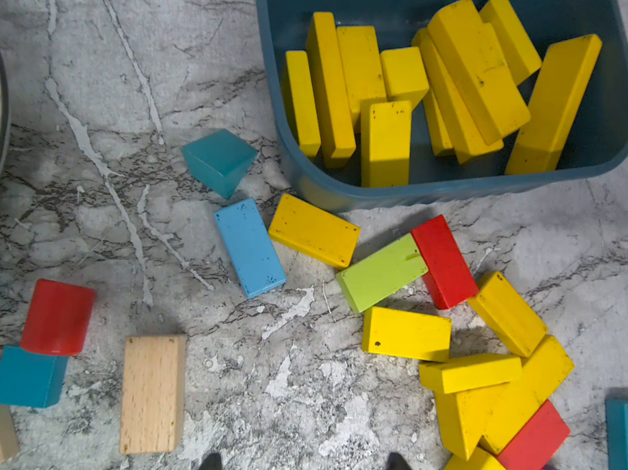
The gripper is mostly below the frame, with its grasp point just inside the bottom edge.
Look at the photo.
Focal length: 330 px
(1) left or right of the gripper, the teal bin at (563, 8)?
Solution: right
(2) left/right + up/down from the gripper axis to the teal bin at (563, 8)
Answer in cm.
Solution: right: 19.1 cm; up: 14.5 cm
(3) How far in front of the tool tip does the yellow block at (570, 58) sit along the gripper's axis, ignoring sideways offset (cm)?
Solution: 20.4 cm
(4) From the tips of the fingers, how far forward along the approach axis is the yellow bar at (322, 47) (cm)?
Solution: 19.1 cm
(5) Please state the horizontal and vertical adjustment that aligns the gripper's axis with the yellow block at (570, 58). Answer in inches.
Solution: right: 7.3 in; up: 4.5 in
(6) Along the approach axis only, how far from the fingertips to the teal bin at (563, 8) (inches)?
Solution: 9.2 in
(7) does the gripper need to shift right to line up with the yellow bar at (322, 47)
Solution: yes
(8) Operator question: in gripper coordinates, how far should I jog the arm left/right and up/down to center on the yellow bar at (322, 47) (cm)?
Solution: right: 1.6 cm; up: 11.7 cm
